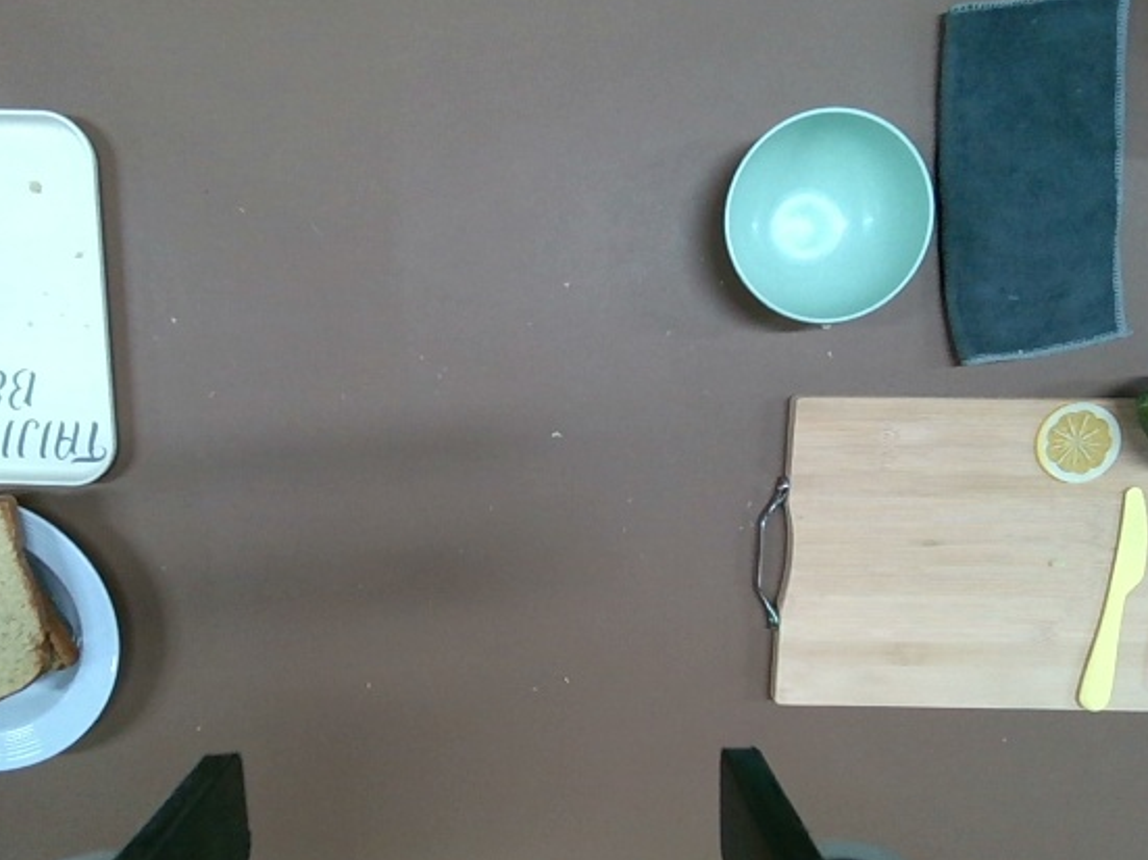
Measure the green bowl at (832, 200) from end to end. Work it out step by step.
Actual size ≈ 13.2 cm
Opposite edges: (757, 142), (901, 286)
Apparent size = √((901 - 757)² + (286 - 142)²) = 204 px
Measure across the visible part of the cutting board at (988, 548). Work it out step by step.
Actual size ≈ 23.6 cm
Opposite edges: (986, 706), (990, 400)
Apparent size = √((990 - 986)² + (706 - 400)²) = 306 px
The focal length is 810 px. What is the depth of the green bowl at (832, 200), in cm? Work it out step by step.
Distance from the camera = focal length · actual size / apparent size = 810 · 13.2 / 204 = 52.4 cm
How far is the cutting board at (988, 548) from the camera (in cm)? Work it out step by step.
Distance from the camera = focal length · actual size / apparent size = 810 · 23.6 / 306 = 62.5 cm
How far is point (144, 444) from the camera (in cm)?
60.1
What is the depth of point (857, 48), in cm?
53.8
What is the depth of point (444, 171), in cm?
55.9
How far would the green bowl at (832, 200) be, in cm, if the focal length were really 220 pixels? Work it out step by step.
Distance from the camera = focal length · actual size / apparent size = 220 · 13.2 / 204 = 14.2 cm
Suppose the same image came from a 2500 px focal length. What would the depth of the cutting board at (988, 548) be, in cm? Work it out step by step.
Distance from the camera = focal length · actual size / apparent size = 2500 · 23.6 / 306 = 192.8 cm
